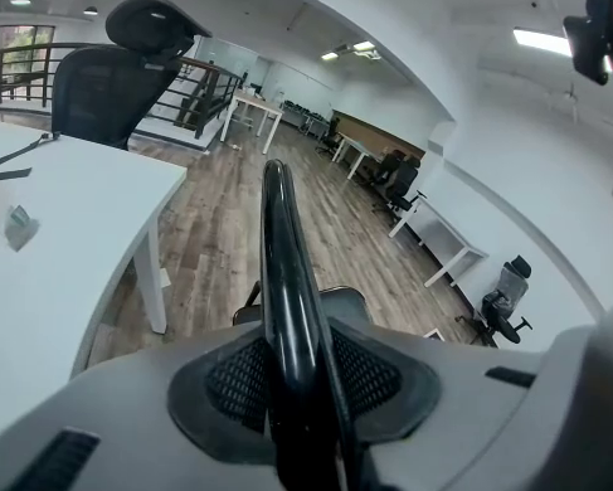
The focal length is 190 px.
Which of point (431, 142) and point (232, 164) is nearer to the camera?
point (232, 164)

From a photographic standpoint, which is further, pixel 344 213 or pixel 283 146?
pixel 283 146

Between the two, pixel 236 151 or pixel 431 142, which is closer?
pixel 236 151

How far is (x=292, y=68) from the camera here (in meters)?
4.359

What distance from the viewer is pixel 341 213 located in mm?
2520

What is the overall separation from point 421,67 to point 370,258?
271.0 cm

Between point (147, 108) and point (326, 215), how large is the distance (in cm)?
197.6

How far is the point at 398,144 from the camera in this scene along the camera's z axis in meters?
3.678

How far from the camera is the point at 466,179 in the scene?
247.1 centimetres

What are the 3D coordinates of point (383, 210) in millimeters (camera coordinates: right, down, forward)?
(1479, -647, 3458)

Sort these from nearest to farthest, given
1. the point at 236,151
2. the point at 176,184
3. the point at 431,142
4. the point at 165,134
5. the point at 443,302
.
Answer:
the point at 176,184
the point at 165,134
the point at 443,302
the point at 236,151
the point at 431,142

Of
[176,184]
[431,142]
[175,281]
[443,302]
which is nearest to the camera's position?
[176,184]

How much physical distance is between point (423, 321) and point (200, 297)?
6.227 ft

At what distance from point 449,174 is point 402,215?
3.764 feet

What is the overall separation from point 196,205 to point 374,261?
181.3 cm

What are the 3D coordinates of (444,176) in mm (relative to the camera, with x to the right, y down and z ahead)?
(2462, -1154, 2801)

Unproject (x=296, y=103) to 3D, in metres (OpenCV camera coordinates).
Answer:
(-0.284, -4.600, 5.155)

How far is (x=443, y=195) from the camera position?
2824mm

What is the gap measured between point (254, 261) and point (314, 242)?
25.89 inches

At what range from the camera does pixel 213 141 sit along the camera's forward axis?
232.0 cm

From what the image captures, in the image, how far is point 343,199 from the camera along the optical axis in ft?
9.640

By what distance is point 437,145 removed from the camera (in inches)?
105.84

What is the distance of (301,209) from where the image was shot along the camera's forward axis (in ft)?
6.799
